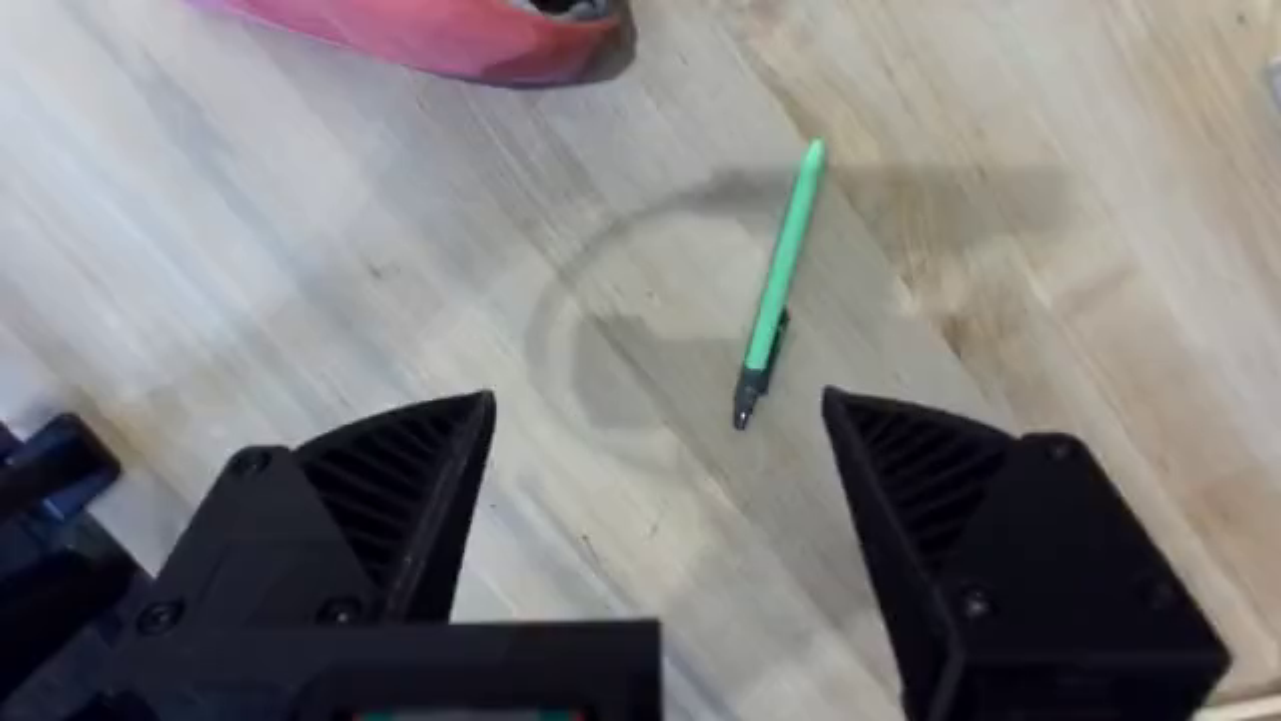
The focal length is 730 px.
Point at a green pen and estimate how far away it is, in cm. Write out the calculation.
Position in the image: (777, 281)
Opposite edges: (739, 430), (821, 138)
Apparent size = √((821 - 739)² + (430 - 138)²) = 303 px
Actual size ≈ 14.7 cm
Distance from the camera = focal length × actual size / apparent size = 730 × 14.7 / 303 = 35.4 cm
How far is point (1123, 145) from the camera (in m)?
0.332
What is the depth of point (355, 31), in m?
0.276
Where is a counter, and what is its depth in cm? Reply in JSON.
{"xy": [301, 239], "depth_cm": 37.9}
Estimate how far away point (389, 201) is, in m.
0.370
